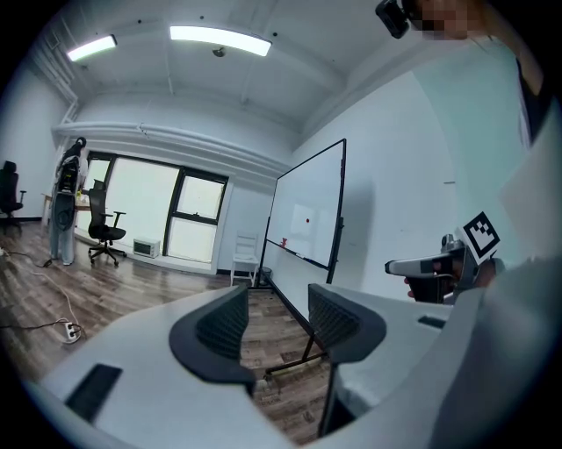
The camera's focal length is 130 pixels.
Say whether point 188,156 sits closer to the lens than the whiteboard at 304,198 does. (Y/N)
N
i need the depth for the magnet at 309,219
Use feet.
3 ft
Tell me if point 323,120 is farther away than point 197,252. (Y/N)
N
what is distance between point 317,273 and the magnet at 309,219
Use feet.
2 ft
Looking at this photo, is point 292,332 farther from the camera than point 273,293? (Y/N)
N
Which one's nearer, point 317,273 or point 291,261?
point 317,273
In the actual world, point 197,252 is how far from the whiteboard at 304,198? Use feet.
7 ft
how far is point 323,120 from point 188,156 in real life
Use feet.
8 ft
